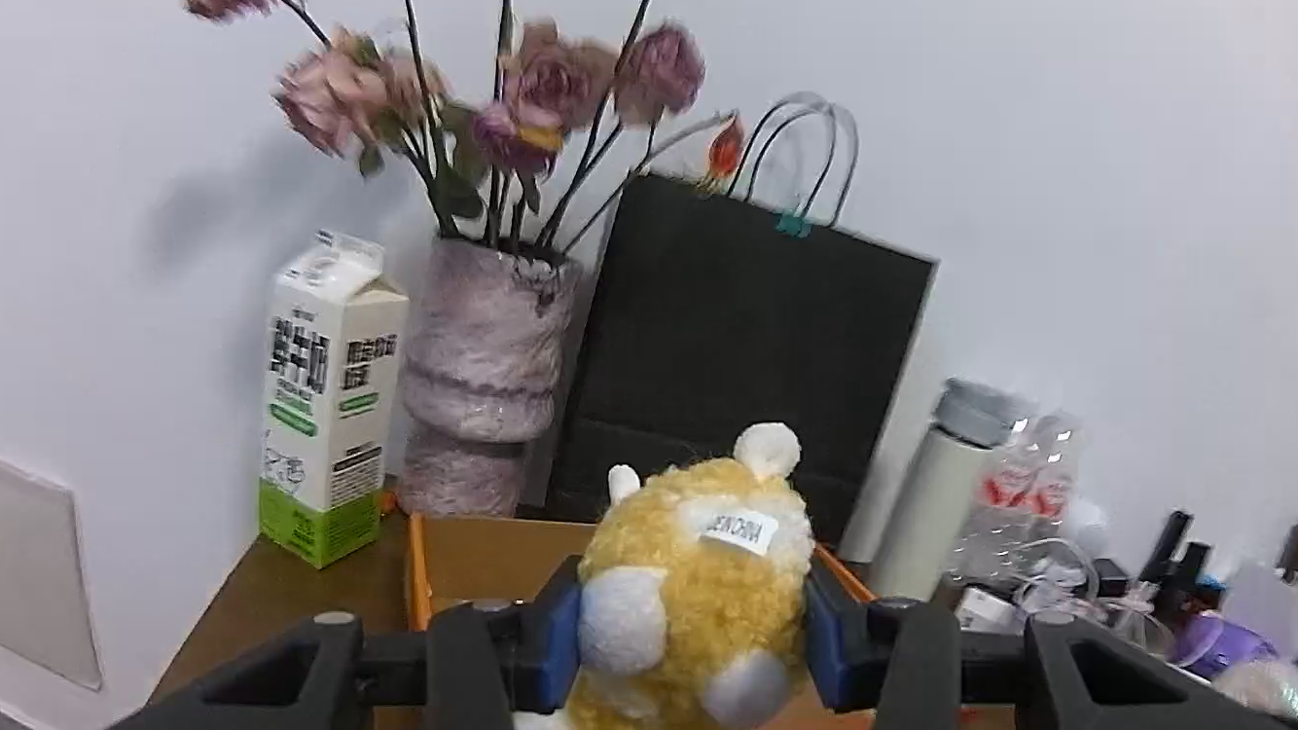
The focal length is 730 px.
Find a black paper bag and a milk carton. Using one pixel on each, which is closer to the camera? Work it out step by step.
Black paper bag: pixel (744, 366), depth ≈ 58.4 cm
Milk carton: pixel (331, 415), depth ≈ 43.7 cm
Compare the depths: 43.7 < 58.4
Closer to the camera: milk carton
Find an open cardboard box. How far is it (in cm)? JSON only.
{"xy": [472, 561], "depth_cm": 50.3}
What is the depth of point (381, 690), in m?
0.09
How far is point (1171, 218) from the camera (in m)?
0.72
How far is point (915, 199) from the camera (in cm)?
66.9
